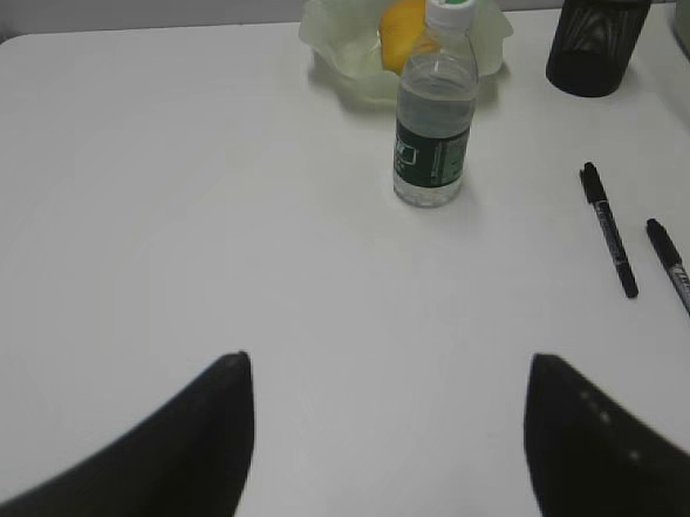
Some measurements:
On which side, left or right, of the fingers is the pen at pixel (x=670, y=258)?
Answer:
right
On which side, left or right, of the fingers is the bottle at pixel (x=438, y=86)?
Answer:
right
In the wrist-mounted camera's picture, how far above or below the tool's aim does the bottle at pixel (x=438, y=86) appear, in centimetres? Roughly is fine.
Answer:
3 centimeters up
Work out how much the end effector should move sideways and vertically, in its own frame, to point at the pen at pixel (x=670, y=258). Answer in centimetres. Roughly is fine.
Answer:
22 centimeters right, 10 centimeters down
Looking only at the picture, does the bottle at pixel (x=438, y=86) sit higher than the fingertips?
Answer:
yes
